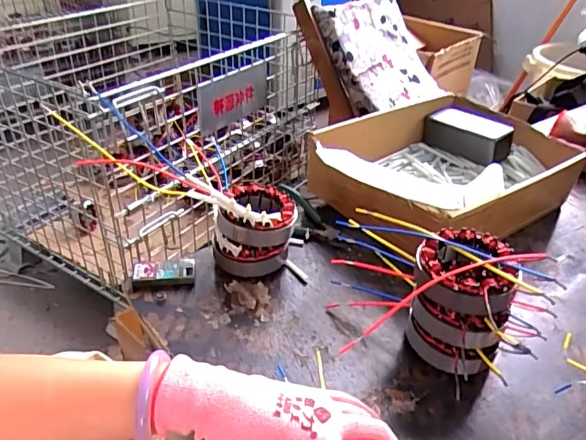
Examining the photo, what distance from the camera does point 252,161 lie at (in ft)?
4.656

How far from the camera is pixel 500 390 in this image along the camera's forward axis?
1.499 feet

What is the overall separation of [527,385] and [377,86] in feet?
3.191

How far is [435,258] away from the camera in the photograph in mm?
434

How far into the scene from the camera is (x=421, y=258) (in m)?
0.437

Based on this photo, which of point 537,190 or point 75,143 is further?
point 75,143

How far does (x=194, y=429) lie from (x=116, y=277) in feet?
2.893

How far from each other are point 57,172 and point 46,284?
35.6 cm

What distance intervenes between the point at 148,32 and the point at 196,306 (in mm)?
1513

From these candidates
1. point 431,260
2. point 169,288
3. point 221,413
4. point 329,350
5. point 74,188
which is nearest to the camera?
point 221,413

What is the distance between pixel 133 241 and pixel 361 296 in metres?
0.672

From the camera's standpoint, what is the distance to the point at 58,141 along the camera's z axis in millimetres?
1127

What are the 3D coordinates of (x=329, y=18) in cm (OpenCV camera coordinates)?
(9.1, -50.8, 123.7)

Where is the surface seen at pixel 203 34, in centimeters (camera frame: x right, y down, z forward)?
(-31.3, -64.8, 171.6)

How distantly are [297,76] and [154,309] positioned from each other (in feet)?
3.393

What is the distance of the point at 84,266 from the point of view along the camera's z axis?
1206 millimetres

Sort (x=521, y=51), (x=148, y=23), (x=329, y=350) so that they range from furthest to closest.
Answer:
(x=521, y=51), (x=148, y=23), (x=329, y=350)

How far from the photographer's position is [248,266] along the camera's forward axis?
541 millimetres

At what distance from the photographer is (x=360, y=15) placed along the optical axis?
51.63 inches

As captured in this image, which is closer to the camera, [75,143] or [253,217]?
[253,217]

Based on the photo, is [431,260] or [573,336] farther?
[573,336]

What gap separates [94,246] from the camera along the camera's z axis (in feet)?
3.740

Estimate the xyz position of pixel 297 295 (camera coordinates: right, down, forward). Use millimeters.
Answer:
(6, 83, 546)
